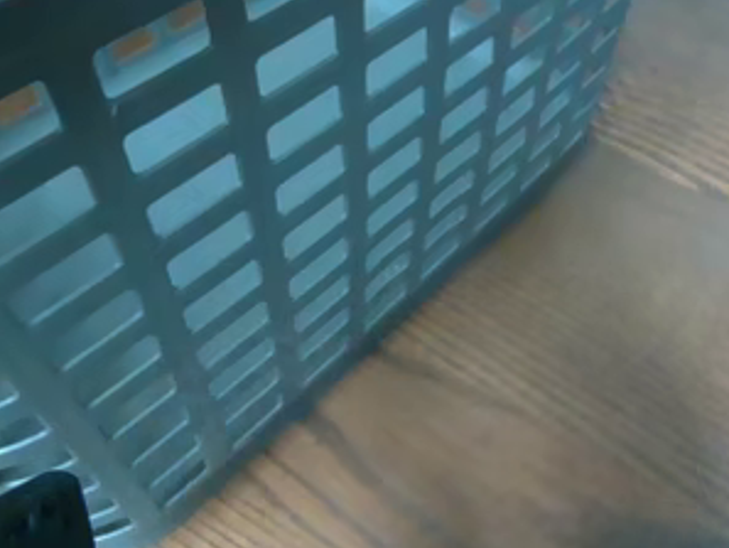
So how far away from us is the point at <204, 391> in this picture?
27.3 cm

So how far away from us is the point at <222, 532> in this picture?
34.0 cm

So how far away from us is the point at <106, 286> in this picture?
20.2 cm

